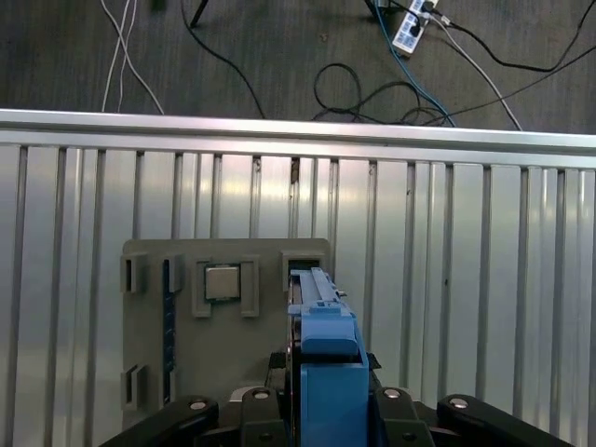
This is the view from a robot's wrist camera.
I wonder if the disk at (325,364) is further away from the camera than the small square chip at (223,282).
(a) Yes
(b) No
b
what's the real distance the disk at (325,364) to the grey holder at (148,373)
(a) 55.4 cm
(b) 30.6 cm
b
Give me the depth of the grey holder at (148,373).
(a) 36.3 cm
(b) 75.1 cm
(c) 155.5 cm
a
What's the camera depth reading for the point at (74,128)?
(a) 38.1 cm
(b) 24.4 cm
a
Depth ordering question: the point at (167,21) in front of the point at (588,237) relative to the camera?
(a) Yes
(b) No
b
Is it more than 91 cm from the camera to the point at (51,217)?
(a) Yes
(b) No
b
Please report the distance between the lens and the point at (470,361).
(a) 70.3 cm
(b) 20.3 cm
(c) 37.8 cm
c
